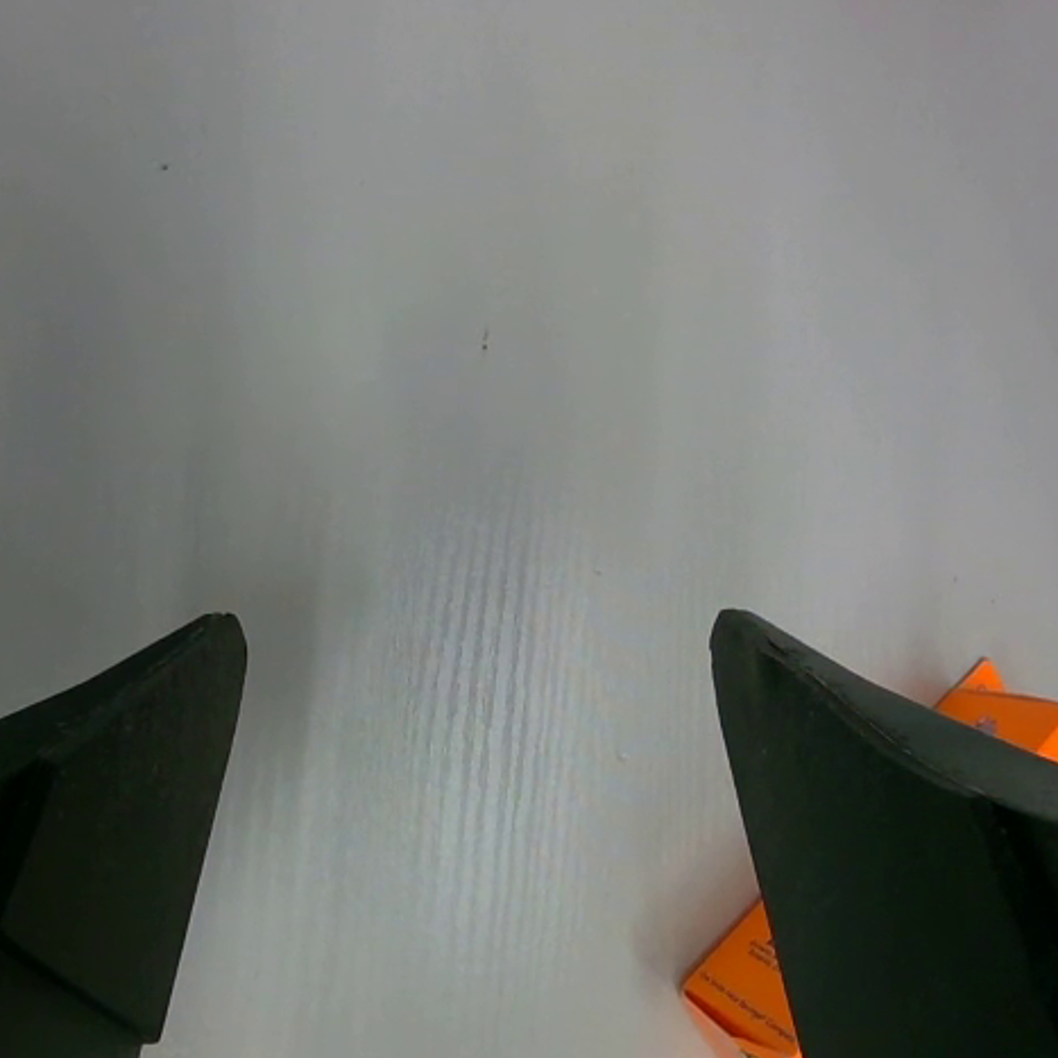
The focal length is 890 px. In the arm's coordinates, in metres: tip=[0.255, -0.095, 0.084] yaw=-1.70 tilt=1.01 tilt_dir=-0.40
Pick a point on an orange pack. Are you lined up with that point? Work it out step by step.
Orange pack: pixel (737, 986)
Spot straight below the gripper: (366, 624)
Error right in the image ≈ 0.097 m
Error up in the image ≈ -0.095 m
Image right, in the arm's axes = (cos(yaw), sin(yaw)) = (cos(-1.70), sin(-1.70)) = (-0.129, -0.992)
Image up, in the arm's axes = (-sin(yaw), cos(yaw)) = (0.992, -0.129)
Move = error right × image right + error up × image up = 0.097 × (-0.129, -0.992) + (-0.095) × (0.992, -0.129) = (-0.107, -0.084) m
Target = tip + move = (0.255, -0.095) + (-0.107, -0.084) = (0.148, -0.179) m
Distance to move = √((-0.107)² + (-0.084)²) = 0.136 m
Lined up (within 0.02 m)? 0.136 ≥ 0.02, so no
